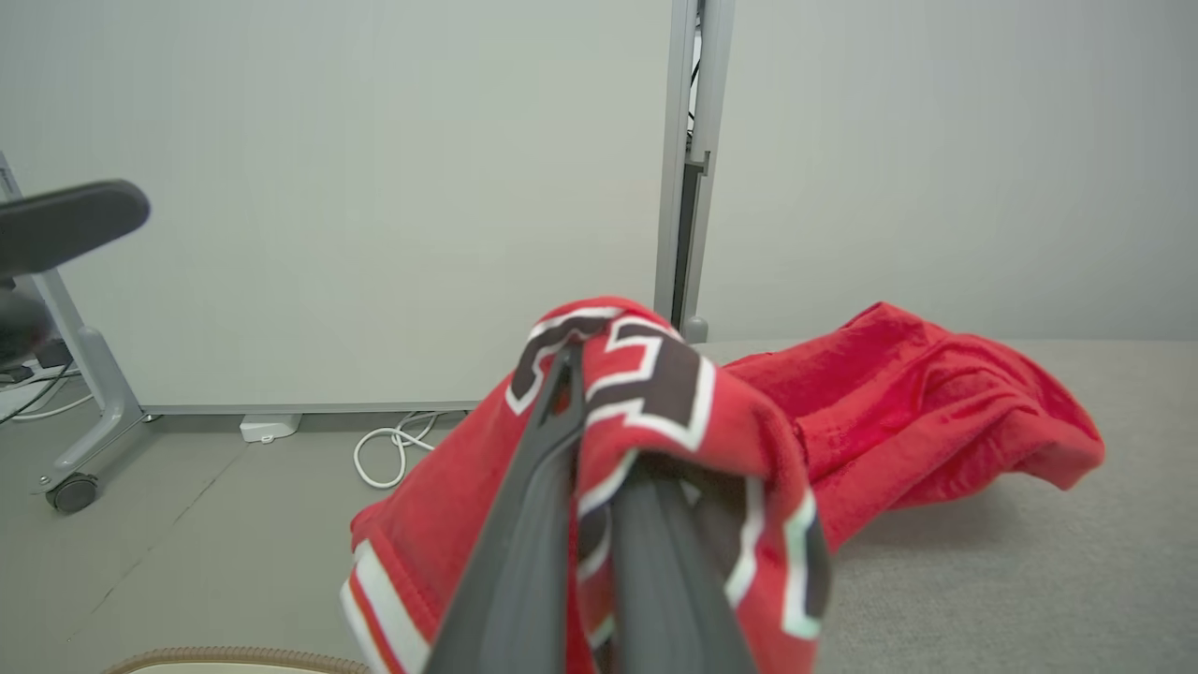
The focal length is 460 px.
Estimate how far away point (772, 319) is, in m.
0.769
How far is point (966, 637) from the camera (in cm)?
19.6
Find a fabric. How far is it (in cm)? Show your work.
Pixel: (854, 391)
Opposite edges: (872, 306), (950, 499)
Span in the image = √((950 − 872)² + (499 − 306)²) = 208 px
Physical span ≈ 10.1 cm
Depth = focal length × physical span ÷ span in the image = 460 × 10.1 ÷ 208 = 22.3 cm
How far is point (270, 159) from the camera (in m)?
0.630
